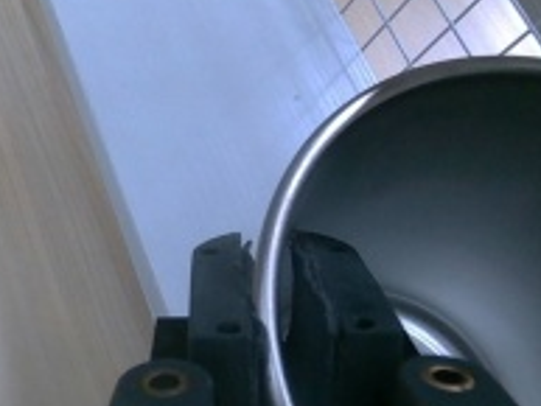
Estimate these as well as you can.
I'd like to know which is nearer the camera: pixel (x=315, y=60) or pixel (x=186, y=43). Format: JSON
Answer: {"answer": "pixel (x=186, y=43)"}
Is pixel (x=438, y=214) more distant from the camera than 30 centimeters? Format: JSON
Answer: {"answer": false}
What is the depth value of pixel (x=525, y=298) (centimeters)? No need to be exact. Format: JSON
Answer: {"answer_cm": 17}
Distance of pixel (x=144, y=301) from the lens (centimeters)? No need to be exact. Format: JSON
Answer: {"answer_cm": 20}
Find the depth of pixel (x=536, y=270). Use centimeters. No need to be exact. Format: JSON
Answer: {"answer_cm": 17}
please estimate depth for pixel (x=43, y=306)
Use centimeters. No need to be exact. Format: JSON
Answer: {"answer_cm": 18}
